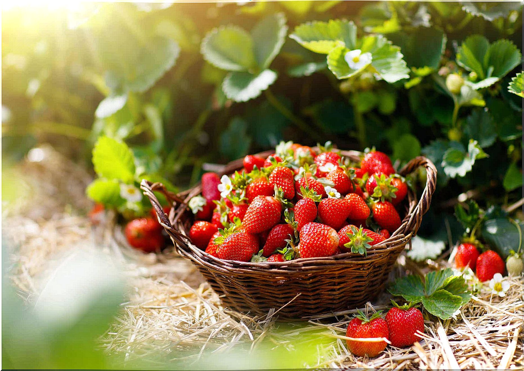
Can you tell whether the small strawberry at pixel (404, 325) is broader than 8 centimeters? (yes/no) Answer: No
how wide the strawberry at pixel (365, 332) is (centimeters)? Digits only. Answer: 3.9
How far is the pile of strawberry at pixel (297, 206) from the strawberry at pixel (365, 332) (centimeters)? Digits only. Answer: 13.3
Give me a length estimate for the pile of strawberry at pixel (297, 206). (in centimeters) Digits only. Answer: 21.7
